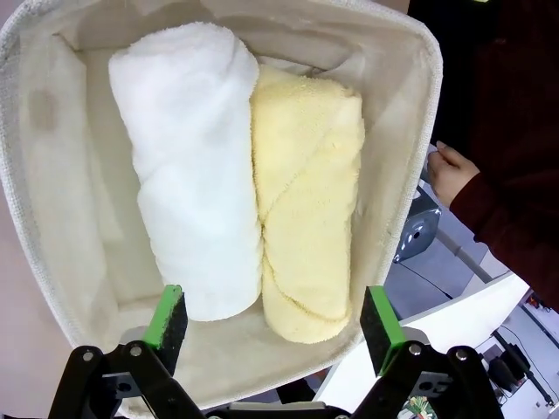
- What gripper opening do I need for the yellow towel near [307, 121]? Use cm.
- About 6.6 cm.
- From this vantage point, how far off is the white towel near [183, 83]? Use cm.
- About 13.2 cm.
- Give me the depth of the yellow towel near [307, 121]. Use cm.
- About 18.0 cm.
